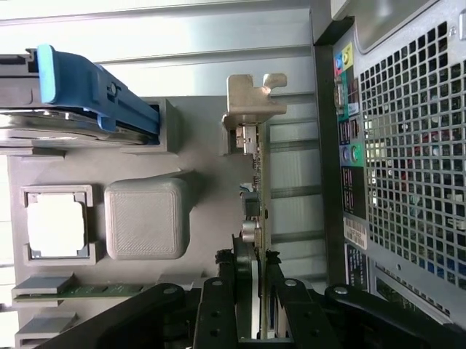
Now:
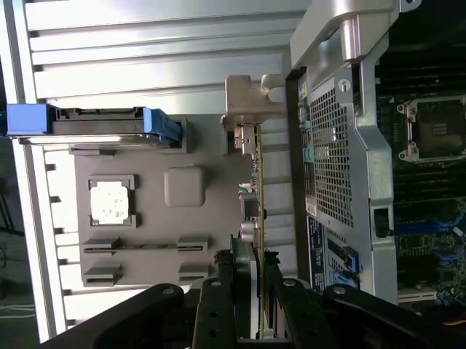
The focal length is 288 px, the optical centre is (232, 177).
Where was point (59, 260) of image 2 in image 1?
out of view
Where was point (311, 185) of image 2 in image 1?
[356, 200]
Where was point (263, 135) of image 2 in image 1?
[279, 128]
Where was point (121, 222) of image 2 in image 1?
[73, 253]
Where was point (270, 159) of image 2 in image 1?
[289, 161]
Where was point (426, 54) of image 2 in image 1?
out of view
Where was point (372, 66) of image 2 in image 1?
out of view
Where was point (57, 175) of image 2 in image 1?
out of view
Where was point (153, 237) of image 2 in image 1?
[123, 274]
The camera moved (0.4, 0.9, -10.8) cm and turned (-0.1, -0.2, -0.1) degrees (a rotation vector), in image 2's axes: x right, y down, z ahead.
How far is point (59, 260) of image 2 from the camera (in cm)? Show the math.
Match in image 1: out of view, so can't triangulate
Estimated depth ≈ 36.0 cm
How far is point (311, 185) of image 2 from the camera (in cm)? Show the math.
Match in image 1: (356, 200)
Lens distortion: small
Without the rotation = (356, 200) rotated by (0.1, 0.2, 0.1) degrees = (357, 200)
Shift in x = 357 − 311 = 46 px
Pixels from centre = 357 − 232 = 125 px
Depth = (focal length × move right − pixels from centre × move ahead) / shift = (288 × 0.4 − 125 × (-10.8)) / 46 = (115.2 − (-1350)) / 46 = 1465.2 / 46 = 31.9 cm
